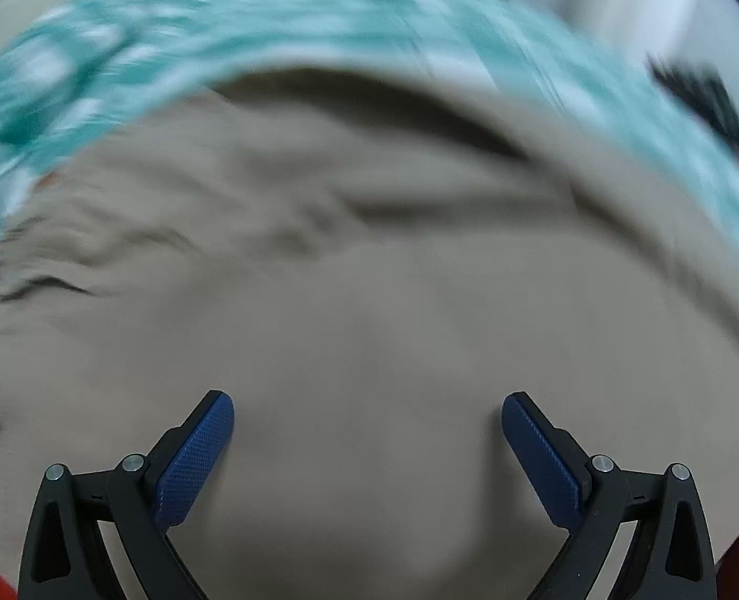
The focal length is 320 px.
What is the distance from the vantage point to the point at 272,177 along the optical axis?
18.0 cm

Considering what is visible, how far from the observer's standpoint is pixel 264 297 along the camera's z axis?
0.430 ft

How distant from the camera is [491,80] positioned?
274 millimetres

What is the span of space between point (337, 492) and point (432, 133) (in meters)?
0.22

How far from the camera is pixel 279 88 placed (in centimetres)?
23.6

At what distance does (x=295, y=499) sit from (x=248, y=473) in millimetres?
19

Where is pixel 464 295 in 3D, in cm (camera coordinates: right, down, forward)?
(4.1, -0.2, 13.4)

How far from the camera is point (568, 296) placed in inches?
5.42

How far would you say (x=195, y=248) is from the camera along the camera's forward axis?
0.15m

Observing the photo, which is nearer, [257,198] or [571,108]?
[257,198]

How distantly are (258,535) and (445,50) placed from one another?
473 mm

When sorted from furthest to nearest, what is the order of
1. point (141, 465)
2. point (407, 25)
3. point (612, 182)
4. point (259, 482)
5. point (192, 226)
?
point (407, 25)
point (612, 182)
point (192, 226)
point (259, 482)
point (141, 465)

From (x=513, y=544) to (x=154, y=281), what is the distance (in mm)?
191

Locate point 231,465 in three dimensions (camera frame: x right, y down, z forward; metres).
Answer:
(-0.048, 0.058, 0.096)

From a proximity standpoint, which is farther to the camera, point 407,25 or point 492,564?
point 407,25

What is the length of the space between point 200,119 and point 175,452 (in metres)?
0.26

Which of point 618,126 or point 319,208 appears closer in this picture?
point 319,208

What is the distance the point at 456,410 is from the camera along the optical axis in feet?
0.36

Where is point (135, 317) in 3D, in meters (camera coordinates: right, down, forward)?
(-0.109, 0.008, 0.122)

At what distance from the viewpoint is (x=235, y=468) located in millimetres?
95

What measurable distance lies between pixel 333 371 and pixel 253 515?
62mm

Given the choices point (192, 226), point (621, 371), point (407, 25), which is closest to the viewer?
point (621, 371)

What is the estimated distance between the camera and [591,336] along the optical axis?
0.417ft
